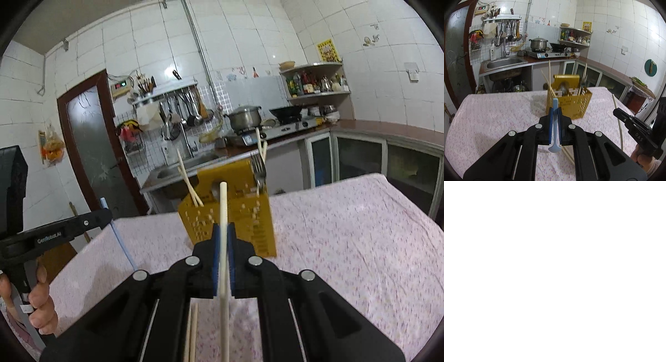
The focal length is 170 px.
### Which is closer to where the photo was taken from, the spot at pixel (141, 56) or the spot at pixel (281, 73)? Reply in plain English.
The spot at pixel (141, 56) is closest.

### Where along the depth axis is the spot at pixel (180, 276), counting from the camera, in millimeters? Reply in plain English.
The camera is 69 mm from the spot at pixel (180, 276).

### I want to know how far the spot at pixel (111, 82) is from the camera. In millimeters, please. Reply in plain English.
I'd say 1128 mm.

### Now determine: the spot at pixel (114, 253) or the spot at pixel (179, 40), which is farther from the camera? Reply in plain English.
The spot at pixel (179, 40) is the farther one.

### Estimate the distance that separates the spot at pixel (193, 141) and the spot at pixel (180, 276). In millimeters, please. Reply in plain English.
They're about 1468 mm apart.

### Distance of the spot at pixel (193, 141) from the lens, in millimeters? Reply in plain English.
Its depth is about 1462 mm.

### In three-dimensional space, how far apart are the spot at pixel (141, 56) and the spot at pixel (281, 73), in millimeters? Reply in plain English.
Roughly 1451 mm in a straight line.

